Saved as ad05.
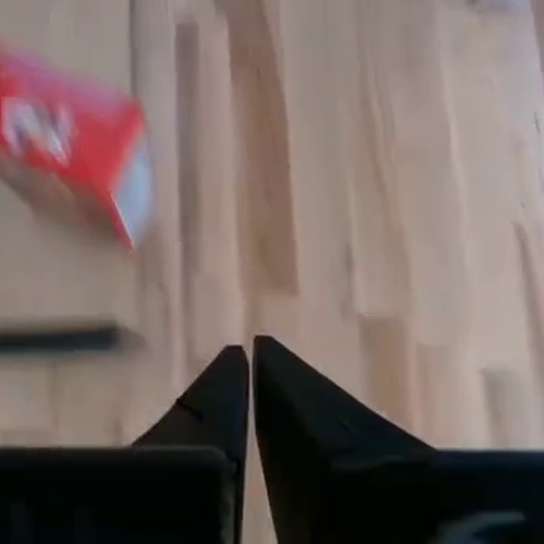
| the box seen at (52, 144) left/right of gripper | left |
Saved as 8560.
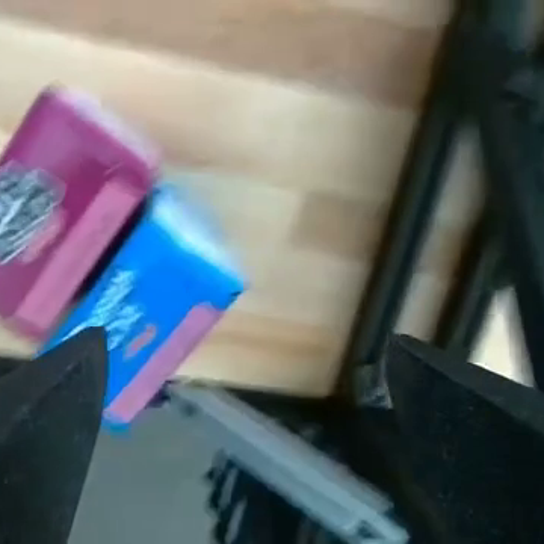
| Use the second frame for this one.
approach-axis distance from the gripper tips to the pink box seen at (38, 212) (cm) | 5.1 |
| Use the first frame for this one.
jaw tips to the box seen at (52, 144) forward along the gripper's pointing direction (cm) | 11.6 |
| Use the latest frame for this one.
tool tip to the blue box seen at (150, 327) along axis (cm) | 5.0 |
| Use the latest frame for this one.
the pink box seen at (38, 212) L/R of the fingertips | left |
